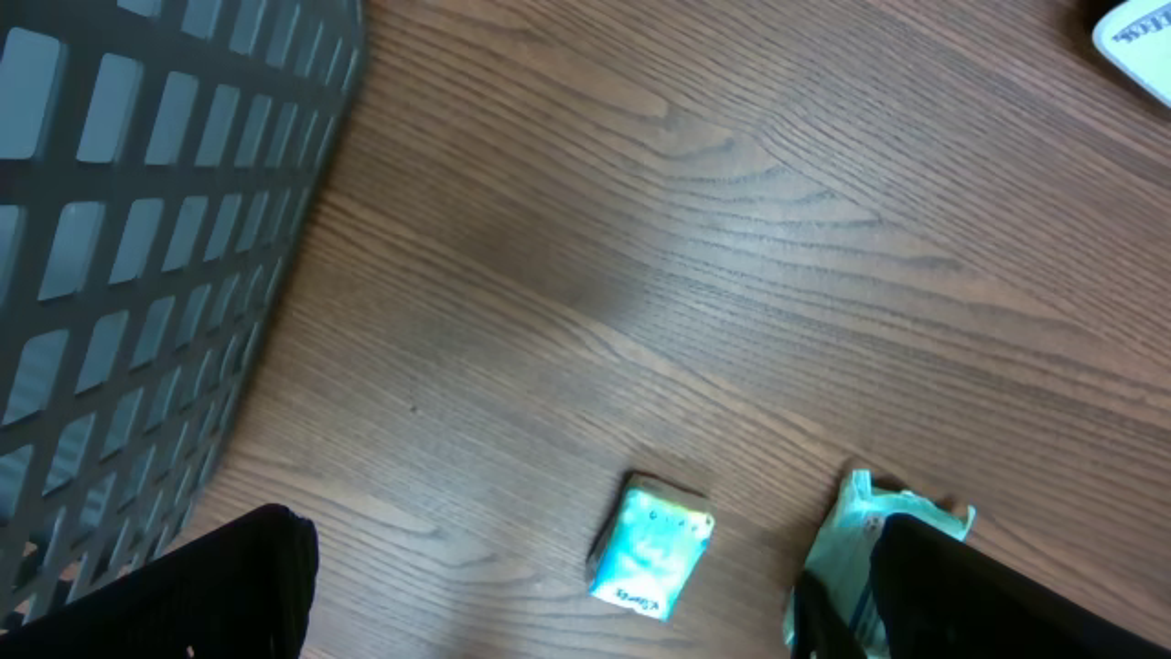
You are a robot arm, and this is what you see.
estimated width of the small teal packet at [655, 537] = 5.4 centimetres.
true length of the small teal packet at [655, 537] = 7.6 centimetres.
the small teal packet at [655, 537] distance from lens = 33.7 centimetres.
